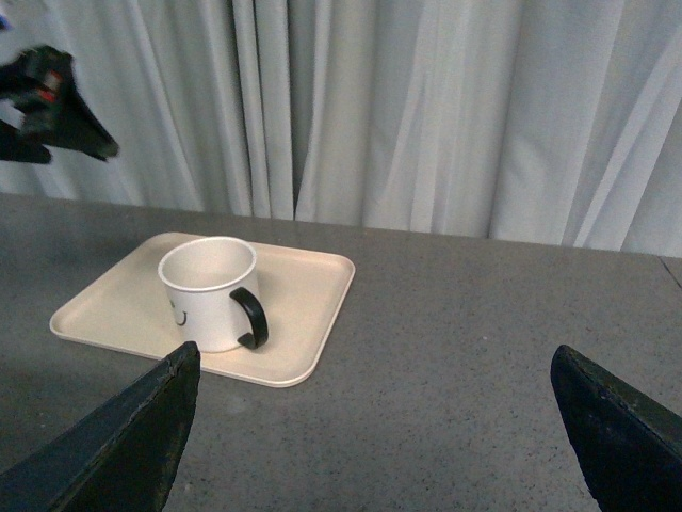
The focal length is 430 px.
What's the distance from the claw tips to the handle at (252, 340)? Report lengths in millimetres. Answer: 350 millimetres
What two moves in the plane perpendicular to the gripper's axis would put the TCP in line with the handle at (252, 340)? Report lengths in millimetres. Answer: 100 millimetres to the left, then 216 millimetres down
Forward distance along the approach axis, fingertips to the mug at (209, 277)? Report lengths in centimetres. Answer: 33.4 centimetres
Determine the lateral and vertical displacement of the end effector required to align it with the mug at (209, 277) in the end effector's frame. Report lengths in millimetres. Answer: 160 millimetres to the left, then 190 millimetres down
